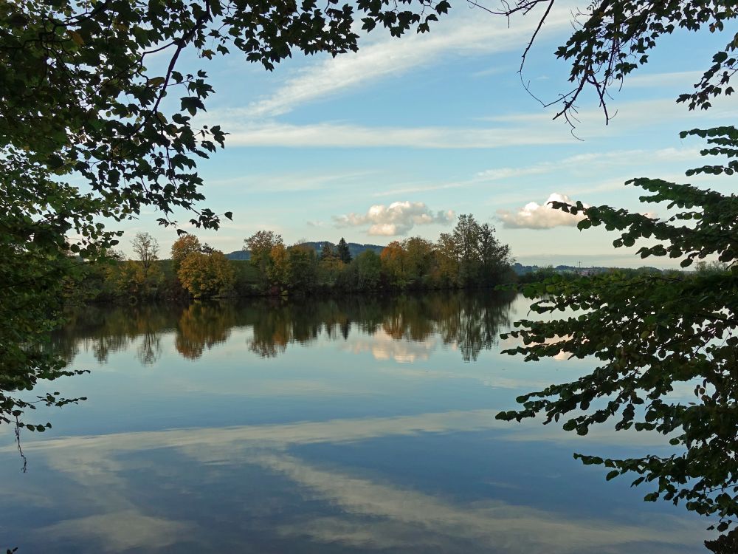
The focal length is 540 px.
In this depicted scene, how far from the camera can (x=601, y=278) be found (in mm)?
5477

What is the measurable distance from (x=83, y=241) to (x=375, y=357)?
19.8 meters

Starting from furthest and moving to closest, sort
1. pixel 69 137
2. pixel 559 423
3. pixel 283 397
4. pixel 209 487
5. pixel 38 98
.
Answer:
pixel 283 397 → pixel 559 423 → pixel 209 487 → pixel 69 137 → pixel 38 98

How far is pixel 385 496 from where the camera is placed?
32.6 feet

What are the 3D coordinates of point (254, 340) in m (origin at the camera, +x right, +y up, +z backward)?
(-7.16, -4.01, -33.75)

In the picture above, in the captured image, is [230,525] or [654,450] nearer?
[230,525]

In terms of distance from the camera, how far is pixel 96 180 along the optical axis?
5211 millimetres

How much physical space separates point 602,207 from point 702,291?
1.18 metres

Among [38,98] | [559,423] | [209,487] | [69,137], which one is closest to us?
[38,98]

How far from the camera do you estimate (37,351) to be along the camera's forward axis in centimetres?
795

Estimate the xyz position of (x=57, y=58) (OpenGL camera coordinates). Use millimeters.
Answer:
(-2545, 1784, -4398)

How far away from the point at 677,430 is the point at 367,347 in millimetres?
19184

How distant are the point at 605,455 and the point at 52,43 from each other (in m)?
11.9

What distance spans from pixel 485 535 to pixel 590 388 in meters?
5.04

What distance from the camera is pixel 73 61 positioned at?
216 inches

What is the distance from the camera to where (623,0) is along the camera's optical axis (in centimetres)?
568

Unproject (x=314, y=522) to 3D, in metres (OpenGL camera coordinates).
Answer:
(-0.91, -4.10, -8.98)

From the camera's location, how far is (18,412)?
6.99 metres

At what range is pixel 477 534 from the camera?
856 cm

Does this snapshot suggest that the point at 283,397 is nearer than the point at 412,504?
No

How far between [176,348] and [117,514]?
22949 millimetres

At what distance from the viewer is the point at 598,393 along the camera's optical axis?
4590 millimetres

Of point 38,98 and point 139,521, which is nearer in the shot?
point 38,98
